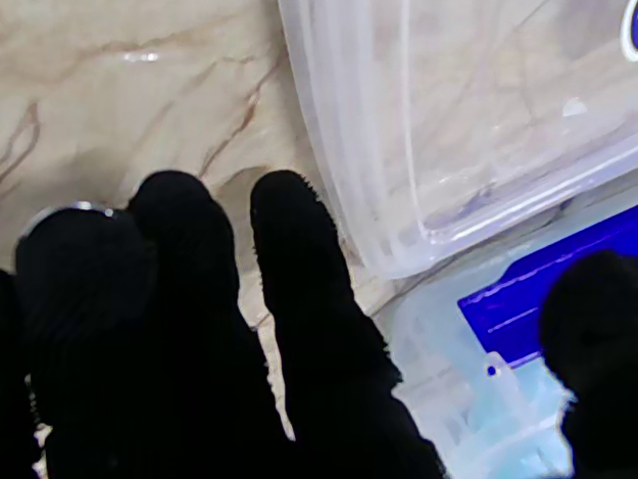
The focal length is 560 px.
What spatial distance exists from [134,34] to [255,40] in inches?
1.00

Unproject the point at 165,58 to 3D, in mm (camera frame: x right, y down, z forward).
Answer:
(-31, -36, 108)

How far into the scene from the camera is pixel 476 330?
197 mm

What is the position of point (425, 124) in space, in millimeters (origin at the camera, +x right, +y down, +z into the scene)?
(28, -31, 156)

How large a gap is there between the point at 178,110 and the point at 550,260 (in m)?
0.142

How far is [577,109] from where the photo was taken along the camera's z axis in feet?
0.591

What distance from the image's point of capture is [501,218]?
0.209m

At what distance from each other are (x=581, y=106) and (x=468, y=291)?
6.9 centimetres

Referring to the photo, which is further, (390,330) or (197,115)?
(390,330)

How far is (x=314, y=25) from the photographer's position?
11.8cm

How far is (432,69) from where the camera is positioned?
14.3 cm

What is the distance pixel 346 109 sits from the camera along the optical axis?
0.459 feet

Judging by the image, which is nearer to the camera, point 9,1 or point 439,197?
point 9,1

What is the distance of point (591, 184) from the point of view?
0.715ft

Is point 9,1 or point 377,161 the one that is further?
point 377,161

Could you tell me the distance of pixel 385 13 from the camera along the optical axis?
0.124 metres

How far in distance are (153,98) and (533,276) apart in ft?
0.472

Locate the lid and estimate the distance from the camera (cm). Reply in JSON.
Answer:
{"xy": [488, 46], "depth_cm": 14.6}
